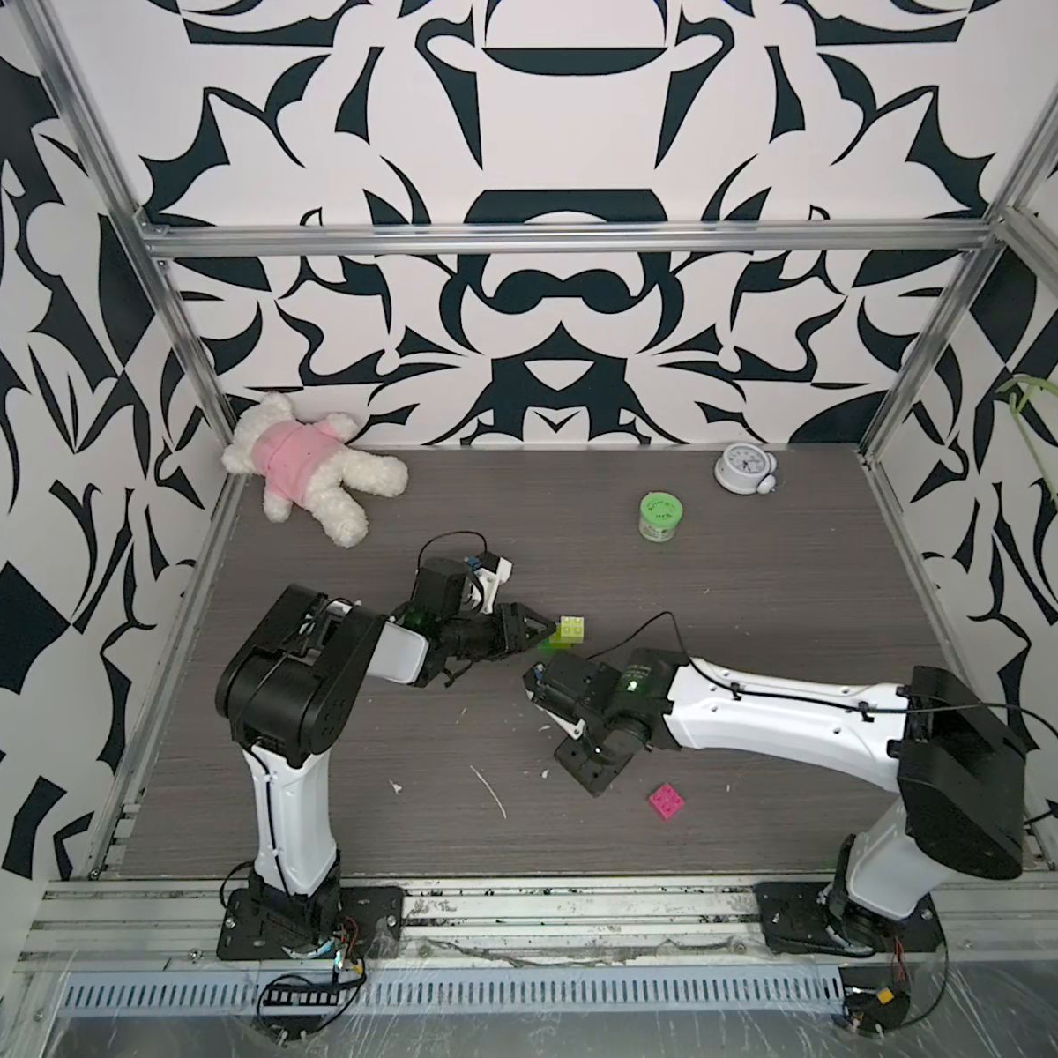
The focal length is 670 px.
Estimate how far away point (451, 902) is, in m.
0.769
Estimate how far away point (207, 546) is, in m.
1.158
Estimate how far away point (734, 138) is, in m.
0.867
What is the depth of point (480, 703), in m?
0.925
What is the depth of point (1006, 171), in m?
0.899
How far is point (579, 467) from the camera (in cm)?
122.2
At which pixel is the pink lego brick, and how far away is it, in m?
(666, 801), 0.821 m
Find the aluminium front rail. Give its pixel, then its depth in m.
(75, 926), 0.765 m
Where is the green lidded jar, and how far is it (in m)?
(660, 511), 1.080 m
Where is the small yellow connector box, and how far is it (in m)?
(871, 997), 0.716 m
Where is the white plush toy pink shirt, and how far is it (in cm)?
(299, 461), 108.0 cm
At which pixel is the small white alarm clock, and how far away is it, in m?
(747, 468), 1.156 m
